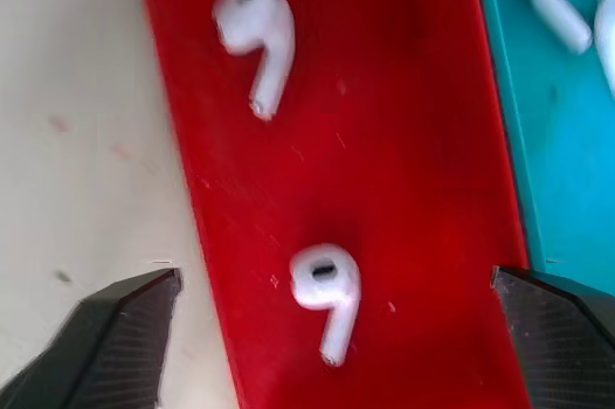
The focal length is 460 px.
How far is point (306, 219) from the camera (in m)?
0.142
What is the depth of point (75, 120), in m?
0.140
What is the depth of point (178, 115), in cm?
13.8
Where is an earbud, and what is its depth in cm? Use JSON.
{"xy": [253, 13], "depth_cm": 11.9}
